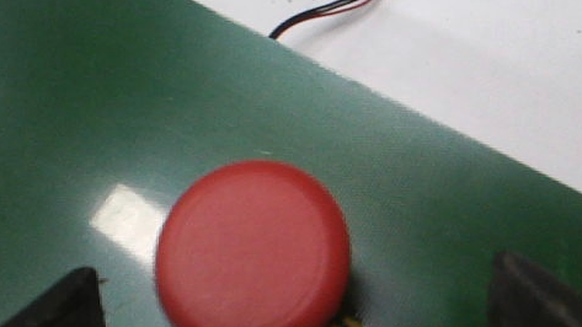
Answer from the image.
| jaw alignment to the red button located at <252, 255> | 0.009 m to the left and 0.014 m up |
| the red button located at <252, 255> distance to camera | 0.109 m |
